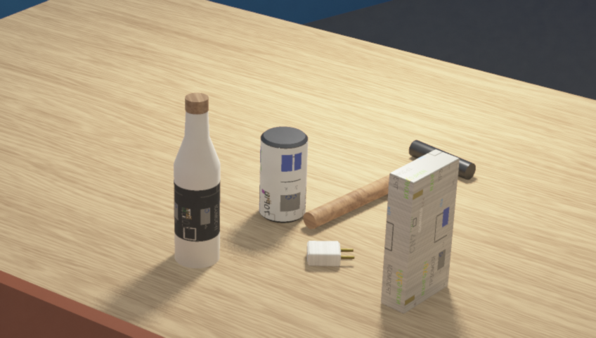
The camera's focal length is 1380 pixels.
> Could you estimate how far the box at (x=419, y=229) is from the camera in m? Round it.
About 1.7 m.
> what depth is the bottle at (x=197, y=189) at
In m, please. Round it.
About 1.8 m.
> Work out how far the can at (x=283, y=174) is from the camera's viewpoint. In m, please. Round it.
About 1.9 m.
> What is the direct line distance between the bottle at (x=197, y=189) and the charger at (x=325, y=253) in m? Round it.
About 0.2 m.
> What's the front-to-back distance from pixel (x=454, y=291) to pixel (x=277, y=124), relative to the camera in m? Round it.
About 0.4 m.
